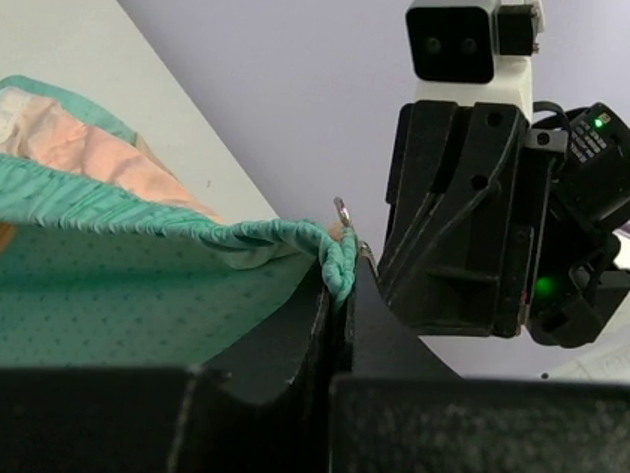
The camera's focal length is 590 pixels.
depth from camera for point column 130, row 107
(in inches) 26.0 in
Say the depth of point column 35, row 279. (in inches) 7.6 in
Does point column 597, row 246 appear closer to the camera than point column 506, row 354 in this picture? yep
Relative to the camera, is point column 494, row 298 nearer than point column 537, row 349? yep
